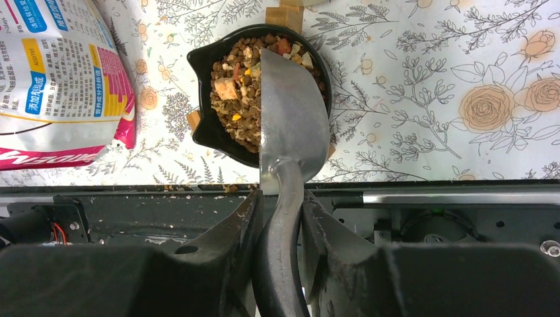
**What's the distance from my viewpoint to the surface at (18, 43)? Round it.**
Somewhere near 9 inches.

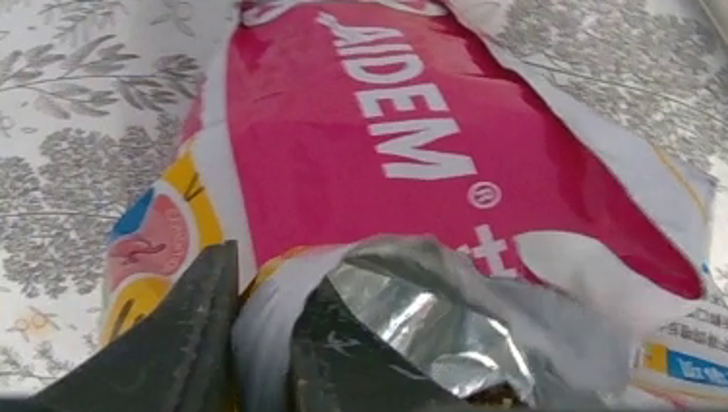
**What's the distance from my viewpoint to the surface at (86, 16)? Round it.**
Somewhere near 14 inches.

